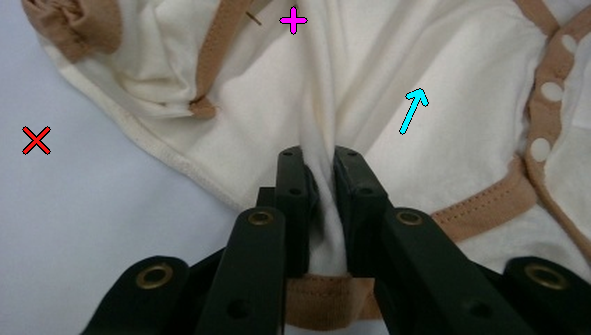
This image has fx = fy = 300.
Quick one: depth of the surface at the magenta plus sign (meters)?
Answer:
About 0.126 m.
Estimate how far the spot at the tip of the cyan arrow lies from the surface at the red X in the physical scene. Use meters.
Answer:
About 0.154 m.
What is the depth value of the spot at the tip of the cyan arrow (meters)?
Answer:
About 0.114 m.
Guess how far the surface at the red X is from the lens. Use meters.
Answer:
About 0.122 m.
